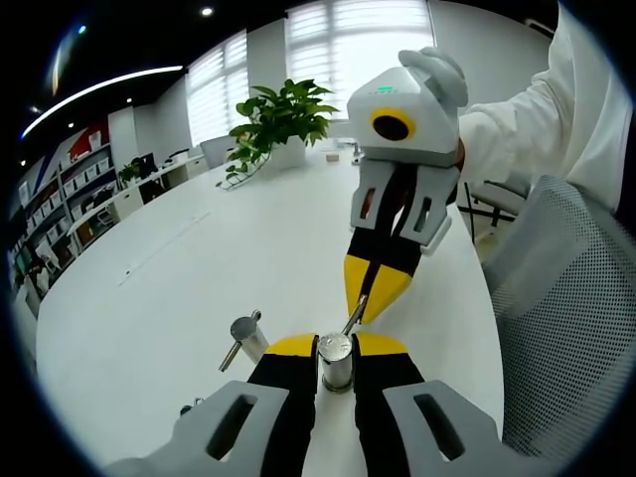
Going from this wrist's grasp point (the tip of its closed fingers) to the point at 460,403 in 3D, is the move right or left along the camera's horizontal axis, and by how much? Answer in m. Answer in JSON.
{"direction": "right", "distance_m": 0.037}

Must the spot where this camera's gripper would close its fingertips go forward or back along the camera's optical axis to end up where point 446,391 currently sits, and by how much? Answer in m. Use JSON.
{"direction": "back", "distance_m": 0.066}

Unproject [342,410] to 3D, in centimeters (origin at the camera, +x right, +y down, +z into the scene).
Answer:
(0.8, 12.8, 12.4)

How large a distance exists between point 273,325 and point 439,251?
0.24 metres

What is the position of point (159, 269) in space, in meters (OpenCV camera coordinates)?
(-0.305, 0.047, 0.279)

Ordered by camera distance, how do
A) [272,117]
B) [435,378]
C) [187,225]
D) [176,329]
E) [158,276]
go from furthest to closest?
[272,117]
[187,225]
[158,276]
[176,329]
[435,378]

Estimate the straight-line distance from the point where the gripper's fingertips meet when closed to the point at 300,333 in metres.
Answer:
0.09

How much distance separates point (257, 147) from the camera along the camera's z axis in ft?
2.15

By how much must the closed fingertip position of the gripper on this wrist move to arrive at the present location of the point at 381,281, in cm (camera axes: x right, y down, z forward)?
(2.9, -3.3, 2.3)

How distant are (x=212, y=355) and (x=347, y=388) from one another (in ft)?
0.44

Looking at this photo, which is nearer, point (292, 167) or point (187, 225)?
point (187, 225)

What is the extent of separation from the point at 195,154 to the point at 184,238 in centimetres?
386.5

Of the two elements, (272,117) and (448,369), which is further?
(272,117)

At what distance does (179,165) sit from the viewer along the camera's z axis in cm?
225.0

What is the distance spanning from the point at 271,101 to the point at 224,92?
2917mm

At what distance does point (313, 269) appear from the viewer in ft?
0.88

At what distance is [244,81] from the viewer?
2.19 metres

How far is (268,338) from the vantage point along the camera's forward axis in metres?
0.18

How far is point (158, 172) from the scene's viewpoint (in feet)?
7.01

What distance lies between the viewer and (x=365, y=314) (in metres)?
0.14

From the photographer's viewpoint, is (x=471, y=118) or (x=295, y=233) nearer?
(x=471, y=118)

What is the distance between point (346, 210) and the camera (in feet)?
1.36

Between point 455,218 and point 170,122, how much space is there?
5.16 meters

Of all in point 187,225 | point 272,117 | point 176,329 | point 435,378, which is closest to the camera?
point 435,378

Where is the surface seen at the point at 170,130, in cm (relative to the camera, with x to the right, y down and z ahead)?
(-346.9, -241.2, 304.2)

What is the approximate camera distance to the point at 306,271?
267 mm

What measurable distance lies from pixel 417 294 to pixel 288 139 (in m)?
0.67
